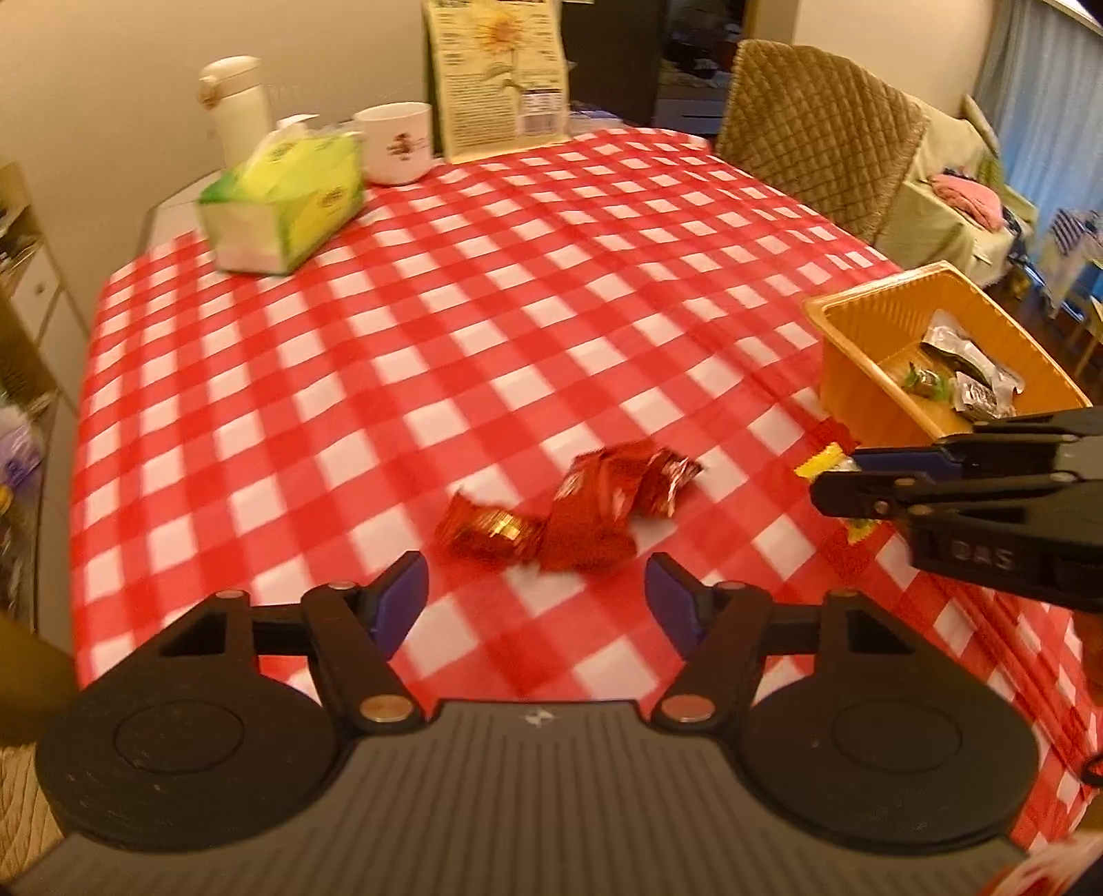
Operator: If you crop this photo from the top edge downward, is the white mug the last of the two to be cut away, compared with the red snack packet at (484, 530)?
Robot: No.
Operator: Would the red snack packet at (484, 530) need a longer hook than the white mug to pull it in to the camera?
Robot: No.
